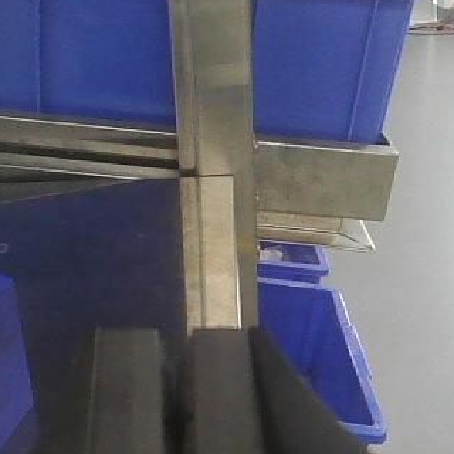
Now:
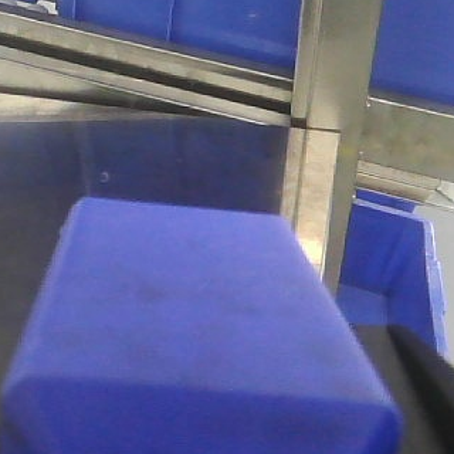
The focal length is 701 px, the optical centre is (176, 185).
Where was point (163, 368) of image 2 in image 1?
out of view
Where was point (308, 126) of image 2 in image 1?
[199, 174]
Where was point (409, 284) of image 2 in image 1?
[329, 358]
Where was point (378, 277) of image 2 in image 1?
[297, 358]
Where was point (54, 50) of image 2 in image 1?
out of view
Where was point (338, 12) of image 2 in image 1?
[210, 48]
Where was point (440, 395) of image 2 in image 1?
on the gripper
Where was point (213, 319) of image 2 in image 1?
out of view
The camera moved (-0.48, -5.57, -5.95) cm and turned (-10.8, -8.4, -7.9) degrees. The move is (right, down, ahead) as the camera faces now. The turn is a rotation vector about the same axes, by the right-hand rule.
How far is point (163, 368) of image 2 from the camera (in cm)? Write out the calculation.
Match in image 1: out of view, so can't triangulate
Depth ≈ 7.7 cm
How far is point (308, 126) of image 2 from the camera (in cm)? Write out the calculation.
Match in image 1: (199, 174)
Lens distortion: small
Corrected for the turn = (199, 174) rotated by (10.8, 8.4, 7.9) degrees = (315, 49)
Disparity in y = 49 - 126 = -77 px
Pixels from centre = 49 - 185 = -136 px
Depth = (focal length * move down - pixels from centre * move ahead) / disparity = (701 * (-5.57) - (-136) * (-5.95)) / (-77) = (-3904.57 - 809.2) / (-77) = -4713.77 / (-77) = 61.2 cm
